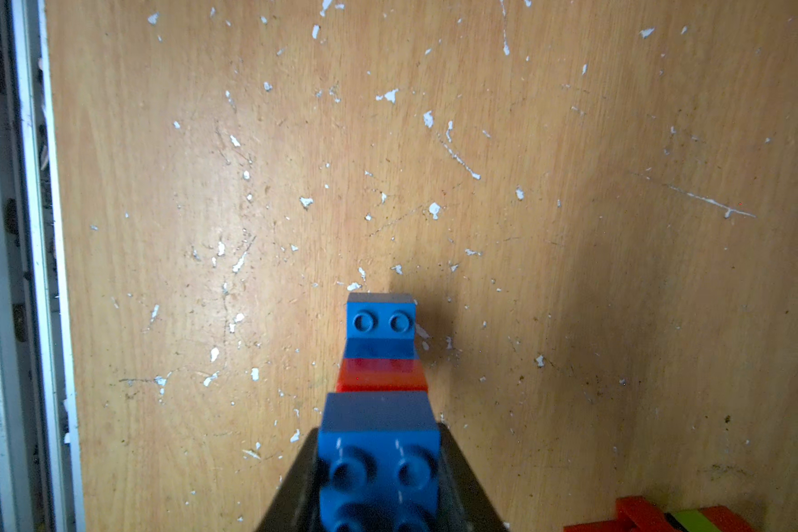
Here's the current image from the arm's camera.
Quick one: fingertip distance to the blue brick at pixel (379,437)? roughly 0.024 m
